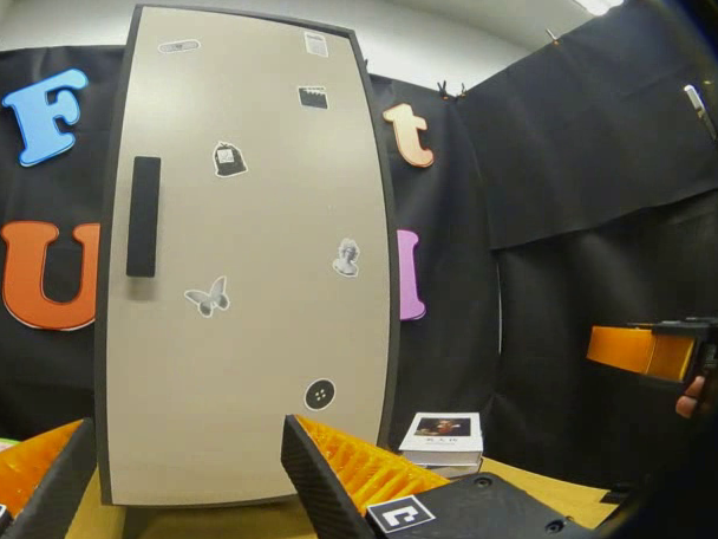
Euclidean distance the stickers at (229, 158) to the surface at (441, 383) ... 104 centimeters
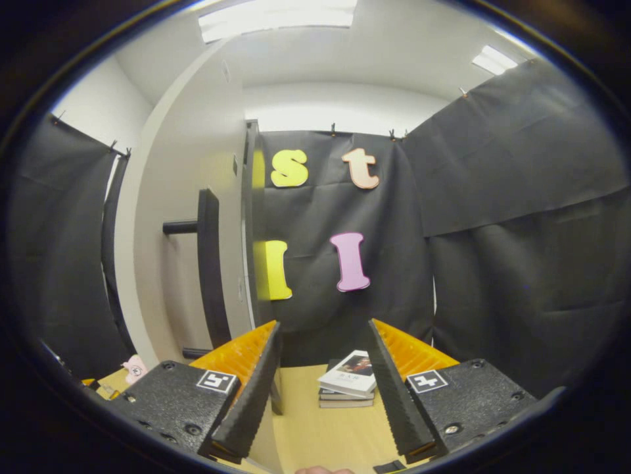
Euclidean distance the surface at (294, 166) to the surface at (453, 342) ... 115 centimeters
